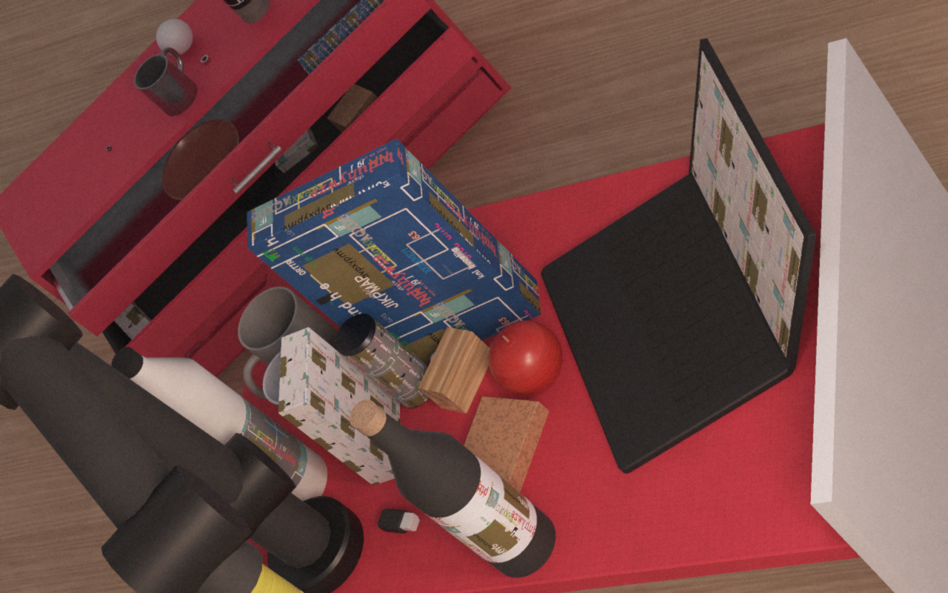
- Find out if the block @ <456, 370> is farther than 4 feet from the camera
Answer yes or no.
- Yes
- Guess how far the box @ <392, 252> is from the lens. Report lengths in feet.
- ~6.7 feet
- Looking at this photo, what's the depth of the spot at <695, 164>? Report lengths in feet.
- ~6.9 feet
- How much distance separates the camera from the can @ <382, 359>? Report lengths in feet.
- ~6.9 feet
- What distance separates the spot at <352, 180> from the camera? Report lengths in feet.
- ~6.5 feet
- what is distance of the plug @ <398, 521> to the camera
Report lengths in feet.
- ~6.8 feet
